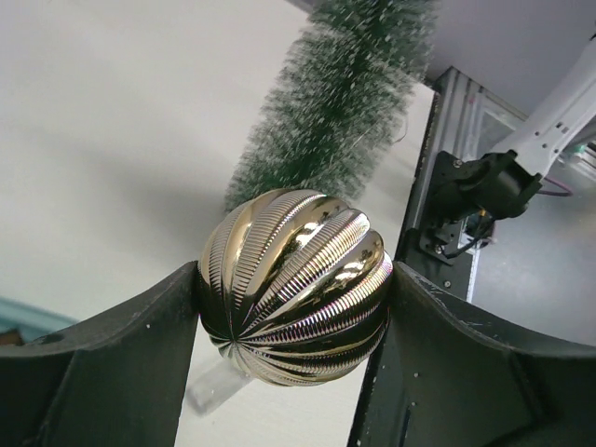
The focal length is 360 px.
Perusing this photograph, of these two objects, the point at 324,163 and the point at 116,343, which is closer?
the point at 116,343

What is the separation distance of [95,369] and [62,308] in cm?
38.8

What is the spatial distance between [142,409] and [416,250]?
521 millimetres

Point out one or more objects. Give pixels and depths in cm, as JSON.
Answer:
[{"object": "tree", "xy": [335, 112], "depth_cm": 25.9}, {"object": "bauble", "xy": [296, 284], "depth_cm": 11.5}]

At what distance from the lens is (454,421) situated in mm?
84

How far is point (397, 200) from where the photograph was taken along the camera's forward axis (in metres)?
0.587

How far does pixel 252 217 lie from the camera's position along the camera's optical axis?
5.04 inches

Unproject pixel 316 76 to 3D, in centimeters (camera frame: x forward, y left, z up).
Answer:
(25.4, -1.0, 10.5)

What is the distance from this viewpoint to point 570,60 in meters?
0.654

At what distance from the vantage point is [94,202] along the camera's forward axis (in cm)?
42.7

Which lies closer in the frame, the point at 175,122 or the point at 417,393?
the point at 417,393

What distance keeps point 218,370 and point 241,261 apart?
345mm

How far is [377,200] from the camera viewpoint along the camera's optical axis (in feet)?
1.880

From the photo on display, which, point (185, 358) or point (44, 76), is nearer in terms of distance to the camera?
point (185, 358)

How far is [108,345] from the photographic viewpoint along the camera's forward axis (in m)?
0.072

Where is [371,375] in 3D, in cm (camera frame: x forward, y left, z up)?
(48.2, -9.3, -19.9)

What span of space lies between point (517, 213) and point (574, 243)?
32.3cm

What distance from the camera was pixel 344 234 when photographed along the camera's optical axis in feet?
0.410
